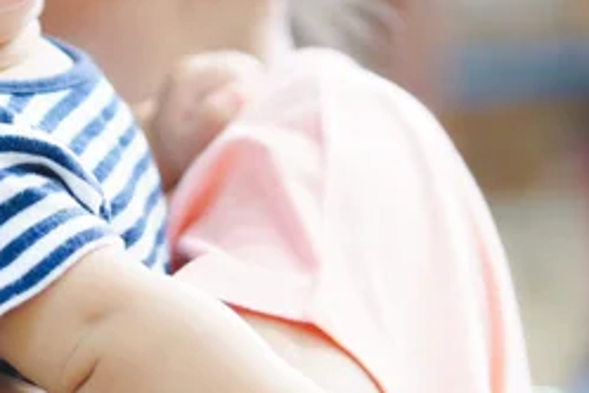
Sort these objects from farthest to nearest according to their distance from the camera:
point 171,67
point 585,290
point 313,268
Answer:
point 585,290 → point 171,67 → point 313,268

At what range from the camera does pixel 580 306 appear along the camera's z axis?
1361cm

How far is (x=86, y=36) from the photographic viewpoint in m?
1.42

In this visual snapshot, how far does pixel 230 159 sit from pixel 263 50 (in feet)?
0.89

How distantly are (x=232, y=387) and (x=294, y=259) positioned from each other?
0.18 m

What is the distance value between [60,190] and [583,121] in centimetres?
1274

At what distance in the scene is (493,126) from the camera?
14.1 m

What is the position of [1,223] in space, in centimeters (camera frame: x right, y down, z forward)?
(-13, 1, 92)

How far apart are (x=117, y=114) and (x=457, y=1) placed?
11004mm

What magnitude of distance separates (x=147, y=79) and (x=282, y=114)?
0.77 ft

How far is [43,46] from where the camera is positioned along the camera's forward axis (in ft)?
3.63

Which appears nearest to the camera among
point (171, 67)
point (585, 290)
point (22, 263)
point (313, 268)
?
point (22, 263)

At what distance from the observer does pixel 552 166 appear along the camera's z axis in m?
14.0

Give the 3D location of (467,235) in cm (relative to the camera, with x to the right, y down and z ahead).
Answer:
(10, 2, 122)

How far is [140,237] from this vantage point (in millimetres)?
1073

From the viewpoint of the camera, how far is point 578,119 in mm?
13639

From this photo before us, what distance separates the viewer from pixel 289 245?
1.12m

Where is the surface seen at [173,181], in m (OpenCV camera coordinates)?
(-0.07, -0.01, 1.28)

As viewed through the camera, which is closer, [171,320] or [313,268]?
[171,320]

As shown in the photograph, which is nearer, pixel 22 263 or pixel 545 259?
pixel 22 263

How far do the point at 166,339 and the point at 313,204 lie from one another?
0.74 ft

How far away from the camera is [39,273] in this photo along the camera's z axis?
916 millimetres
